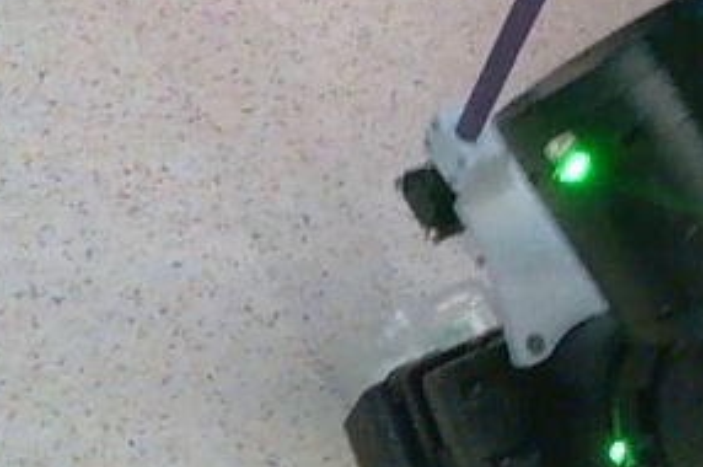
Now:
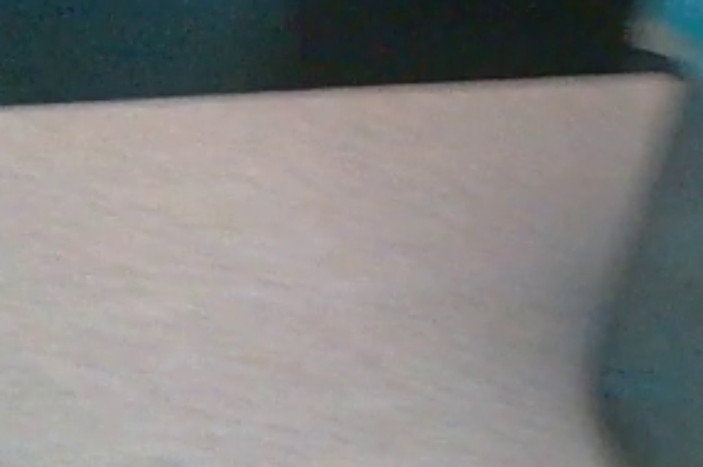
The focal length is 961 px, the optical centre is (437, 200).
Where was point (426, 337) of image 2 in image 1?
hidden
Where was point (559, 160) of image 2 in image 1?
hidden
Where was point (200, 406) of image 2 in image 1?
[336, 174]
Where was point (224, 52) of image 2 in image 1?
out of view
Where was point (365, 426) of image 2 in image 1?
hidden
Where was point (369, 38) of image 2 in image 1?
out of view
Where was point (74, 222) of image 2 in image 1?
out of view
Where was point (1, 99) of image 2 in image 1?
out of view
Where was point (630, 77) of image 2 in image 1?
out of view
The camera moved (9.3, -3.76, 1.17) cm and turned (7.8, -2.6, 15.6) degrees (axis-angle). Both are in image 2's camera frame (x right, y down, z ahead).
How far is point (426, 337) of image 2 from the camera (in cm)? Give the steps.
Same point in image 1: hidden, so can't triangulate
Depth by eye: about 51.3 cm
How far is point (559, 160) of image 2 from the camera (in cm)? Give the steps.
Same point in image 1: hidden, so can't triangulate
Depth by eye: about 64.2 cm
